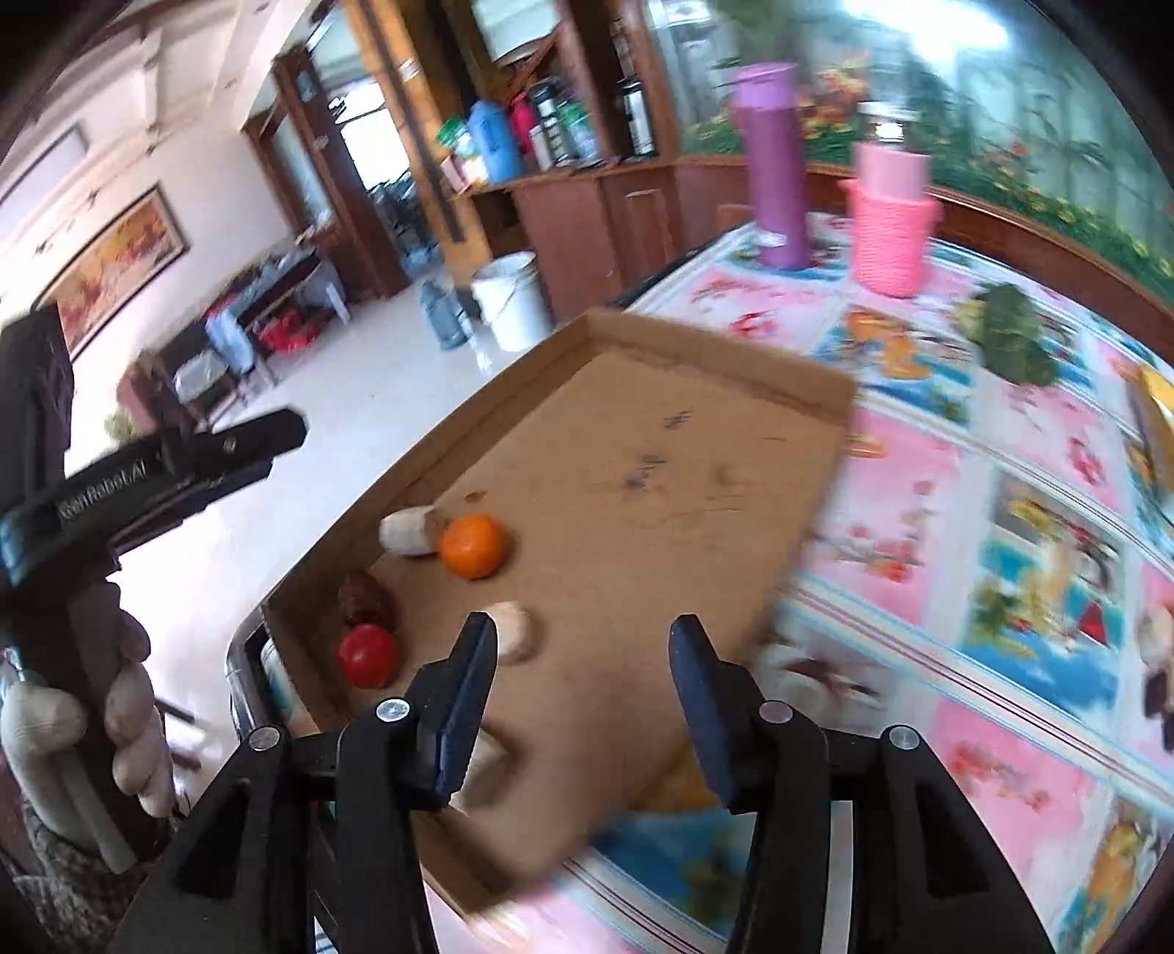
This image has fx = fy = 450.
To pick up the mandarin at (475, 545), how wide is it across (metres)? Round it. Approximately 0.03 m
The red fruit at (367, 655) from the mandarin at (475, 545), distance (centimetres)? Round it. Approximately 7 cm
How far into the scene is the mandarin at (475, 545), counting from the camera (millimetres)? Approximately 211 mm
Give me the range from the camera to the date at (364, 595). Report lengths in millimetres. Approximately 210 mm
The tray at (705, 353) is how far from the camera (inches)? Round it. Approximately 11 in
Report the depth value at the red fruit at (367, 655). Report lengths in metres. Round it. Approximately 0.18 m
